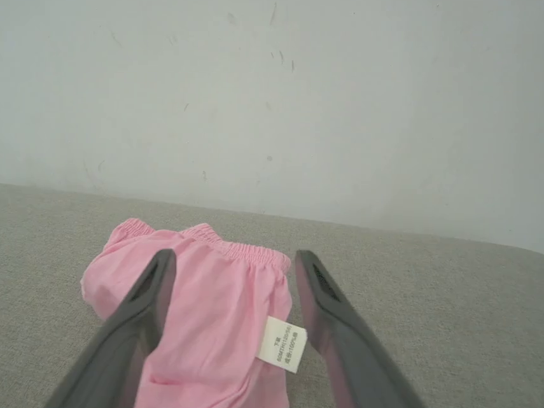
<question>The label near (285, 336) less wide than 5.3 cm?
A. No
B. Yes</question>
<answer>B. Yes</answer>
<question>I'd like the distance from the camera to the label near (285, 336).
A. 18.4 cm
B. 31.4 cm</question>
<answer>A. 18.4 cm</answer>
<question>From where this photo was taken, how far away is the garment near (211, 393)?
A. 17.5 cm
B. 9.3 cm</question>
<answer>A. 17.5 cm</answer>
